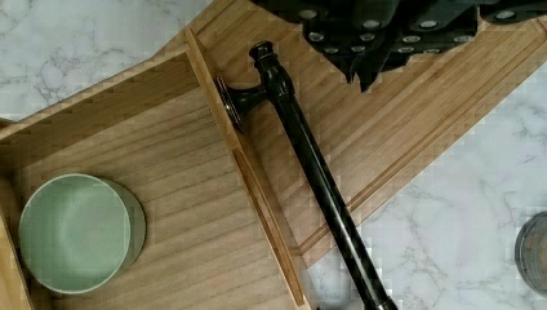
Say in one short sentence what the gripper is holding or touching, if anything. The gripper is not holding or touching anything.
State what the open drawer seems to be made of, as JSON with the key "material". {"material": "wood"}
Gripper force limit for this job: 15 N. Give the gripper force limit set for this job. 15 N
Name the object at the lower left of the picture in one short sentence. It is a pale green bowl.
Tell me the distance between the camera and pixel <210, 164>. roughly 42.6 centimeters
Estimate the camera's range to the drawer at <160, 194>. roughly 42.8 centimeters
